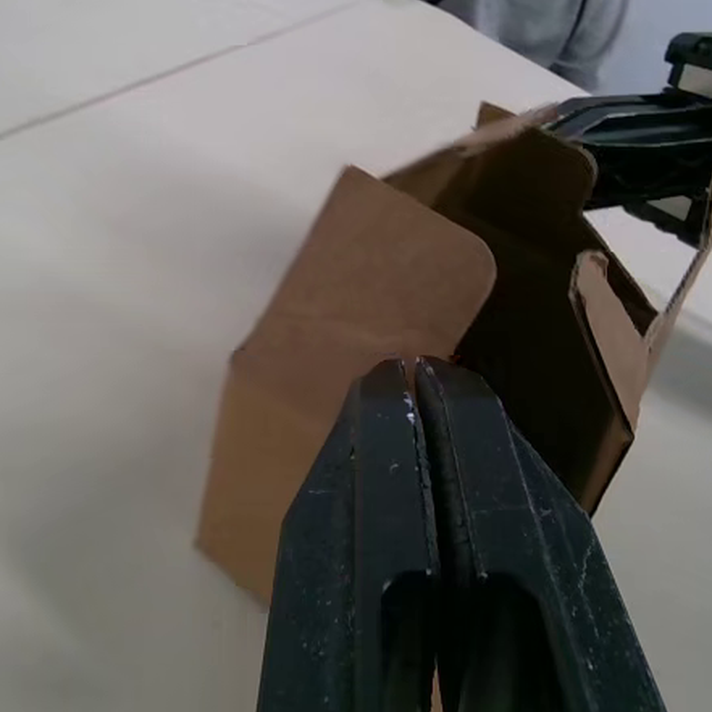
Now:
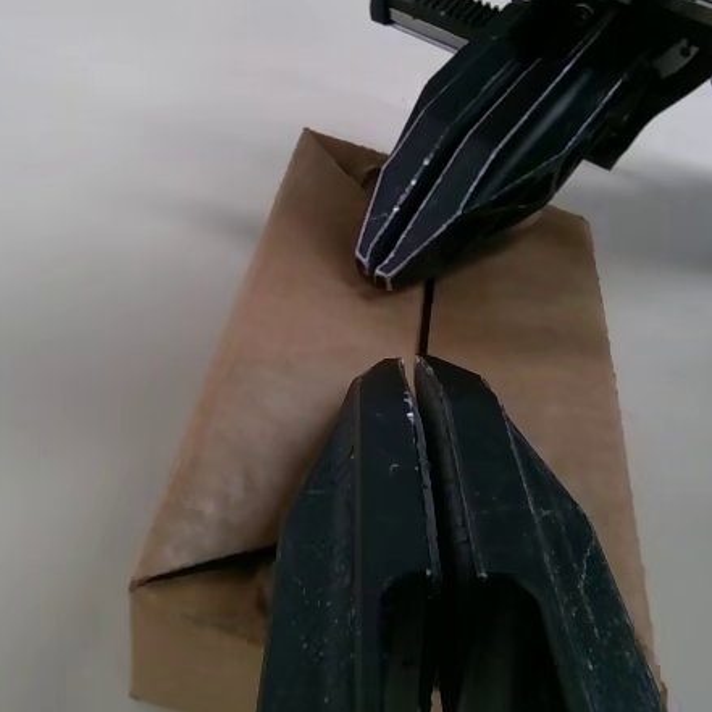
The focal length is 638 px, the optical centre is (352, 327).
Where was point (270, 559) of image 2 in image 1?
hidden
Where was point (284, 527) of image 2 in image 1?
on the gripper
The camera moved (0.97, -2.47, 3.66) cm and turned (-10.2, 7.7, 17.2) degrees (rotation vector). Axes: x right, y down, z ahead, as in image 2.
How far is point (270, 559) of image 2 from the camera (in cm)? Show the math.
Match in image 1: hidden, so can't triangulate
Depth: about 8.0 cm
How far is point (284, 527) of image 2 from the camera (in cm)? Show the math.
Match in image 1: it moves with the camera, so can't triangulate
Depth: about 6.5 cm
